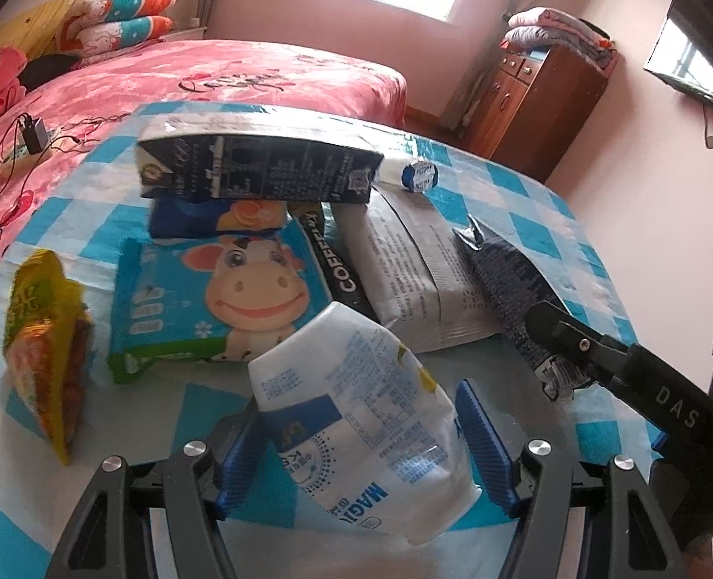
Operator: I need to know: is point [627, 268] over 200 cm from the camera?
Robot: Nope
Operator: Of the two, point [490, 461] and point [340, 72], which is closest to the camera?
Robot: point [490, 461]
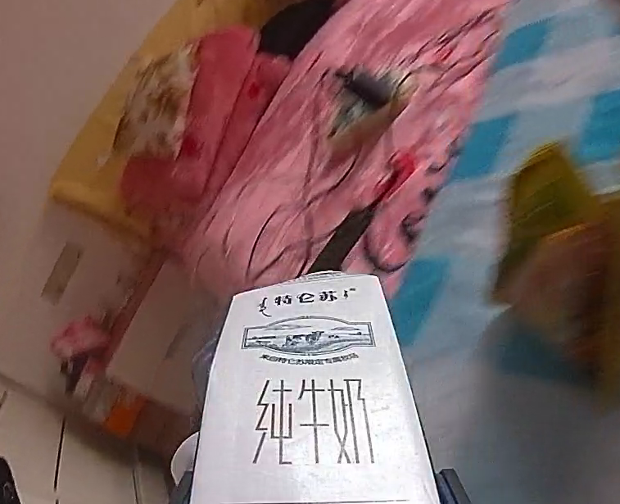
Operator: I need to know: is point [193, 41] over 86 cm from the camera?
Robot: Yep
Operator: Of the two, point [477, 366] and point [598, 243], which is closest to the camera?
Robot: point [598, 243]
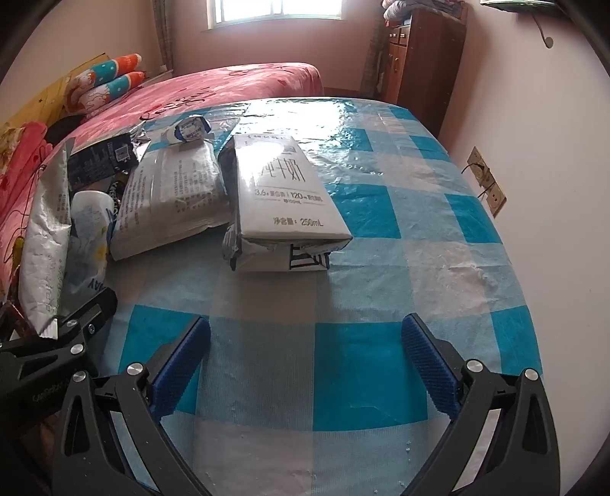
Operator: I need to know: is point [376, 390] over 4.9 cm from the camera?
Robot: Yep
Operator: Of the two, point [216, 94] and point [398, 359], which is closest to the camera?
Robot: point [398, 359]
